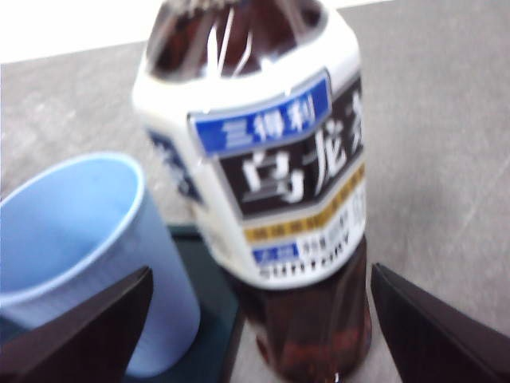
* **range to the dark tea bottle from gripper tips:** 7cm
